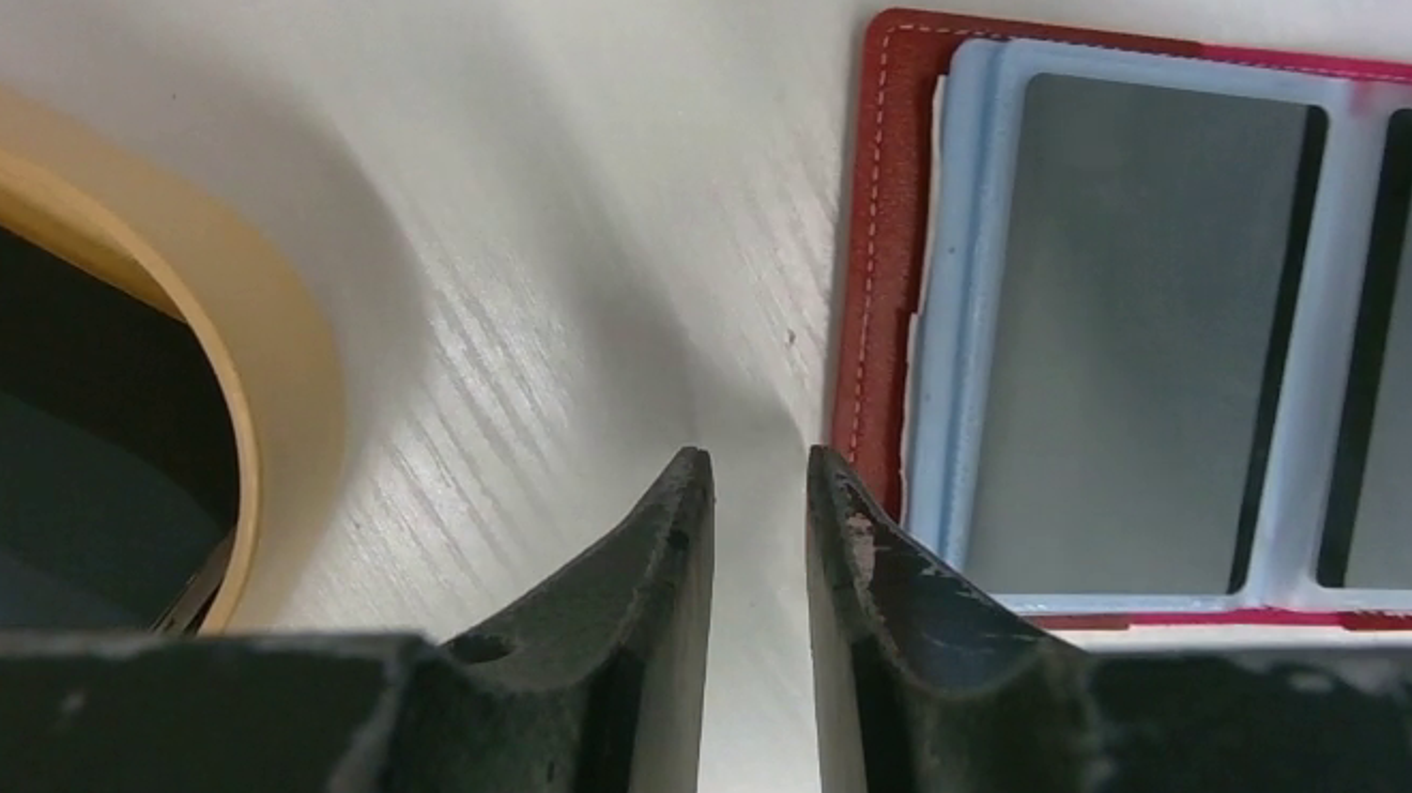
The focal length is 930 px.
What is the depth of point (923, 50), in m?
0.147
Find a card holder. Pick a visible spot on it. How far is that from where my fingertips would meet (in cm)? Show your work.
Where the fingertips would meet: at (757, 469), depth ≈ 14.9 cm
Card holder: at (1286, 323), depth ≈ 15.7 cm
Forward = object depth − fingertip depth = 15.7 − 14.9 = 0.8 cm
Right of the fingertips ≈ 9.0 cm
Down from the fingertips ≈ -2.4 cm
Total distance = √(forward² + right² + down²) = √(0.8² + 9.0² + (-2.4)²) = 9.3 cm
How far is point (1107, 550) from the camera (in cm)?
16.0
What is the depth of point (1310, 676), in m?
0.033
